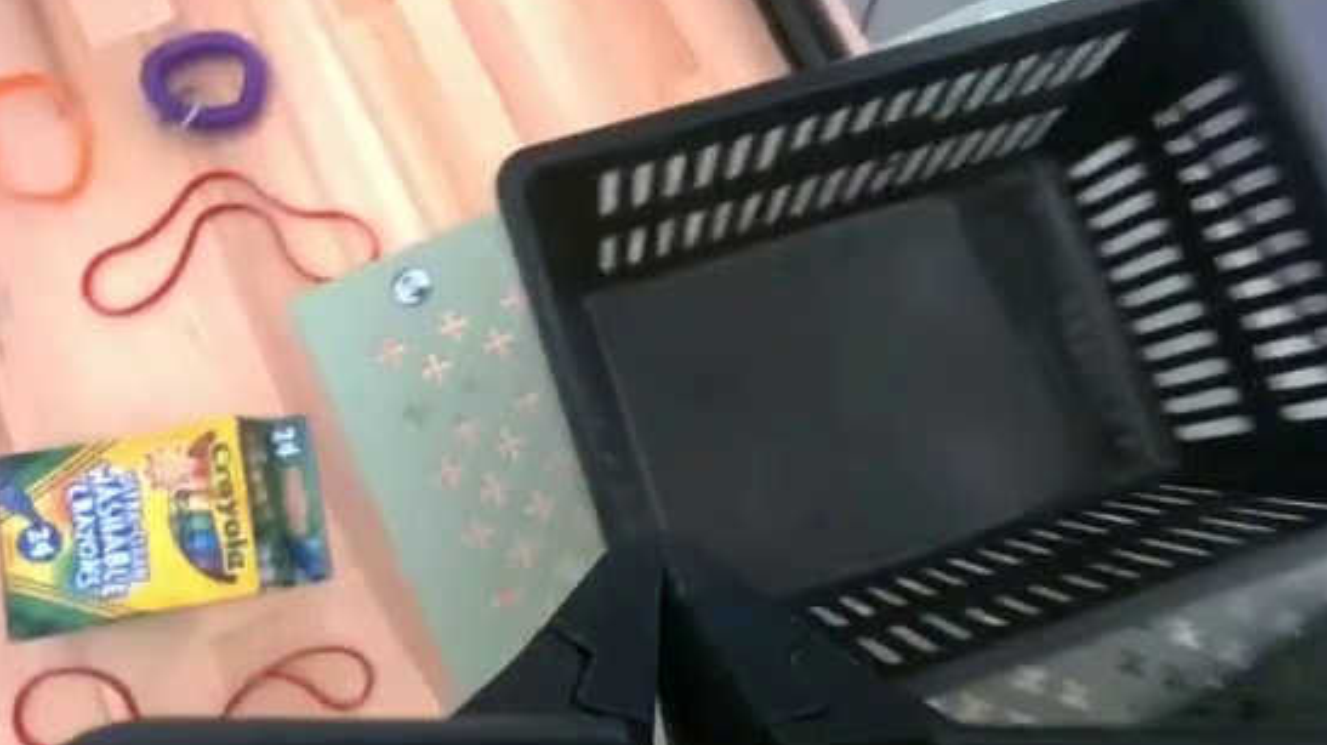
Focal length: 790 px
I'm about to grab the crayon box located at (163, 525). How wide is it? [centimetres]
I'd put it at 6.8 centimetres.

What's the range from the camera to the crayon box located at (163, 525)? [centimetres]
It's roughly 30.4 centimetres from the lens.

